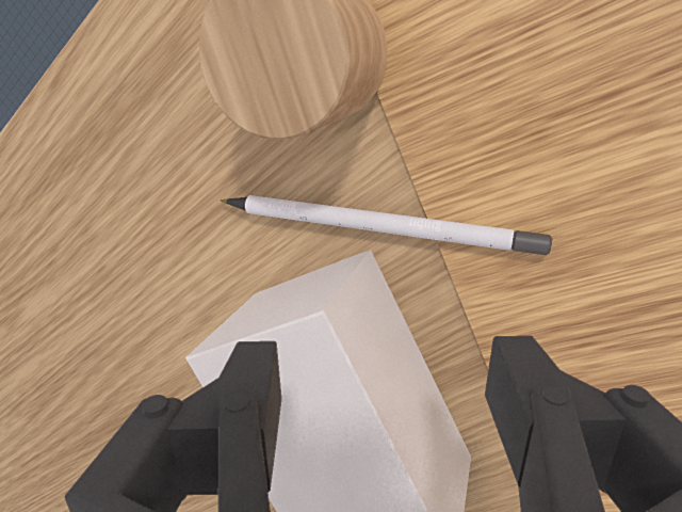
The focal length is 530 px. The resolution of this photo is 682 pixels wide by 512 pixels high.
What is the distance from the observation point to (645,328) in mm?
196

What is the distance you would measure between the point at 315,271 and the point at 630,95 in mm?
134

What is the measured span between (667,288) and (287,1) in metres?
0.161

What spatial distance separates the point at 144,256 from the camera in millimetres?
262

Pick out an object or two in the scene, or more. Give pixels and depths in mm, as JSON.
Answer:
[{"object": "box", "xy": [347, 396], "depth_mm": 178}, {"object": "pen", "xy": [396, 224], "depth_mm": 204}, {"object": "cylinder", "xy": [291, 62], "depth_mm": 153}]

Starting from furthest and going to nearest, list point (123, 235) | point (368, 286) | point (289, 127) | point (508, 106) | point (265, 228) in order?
point (123, 235) > point (265, 228) > point (368, 286) > point (508, 106) > point (289, 127)

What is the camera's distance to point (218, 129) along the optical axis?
0.224 m

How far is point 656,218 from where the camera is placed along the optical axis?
0.595ft

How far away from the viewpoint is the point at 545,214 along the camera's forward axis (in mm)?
193

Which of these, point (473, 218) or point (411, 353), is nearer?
point (473, 218)

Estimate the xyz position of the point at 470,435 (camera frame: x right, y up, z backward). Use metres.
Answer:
(0.059, -0.082, -0.239)

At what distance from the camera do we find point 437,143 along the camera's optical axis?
0.196m

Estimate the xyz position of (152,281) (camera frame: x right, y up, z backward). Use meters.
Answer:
(-0.095, -0.013, -0.266)

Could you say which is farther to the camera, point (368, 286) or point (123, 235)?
point (123, 235)

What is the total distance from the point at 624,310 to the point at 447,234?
0.072 metres

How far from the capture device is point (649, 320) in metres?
0.194

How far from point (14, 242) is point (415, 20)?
0.789ft

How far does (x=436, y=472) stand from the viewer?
0.203 m
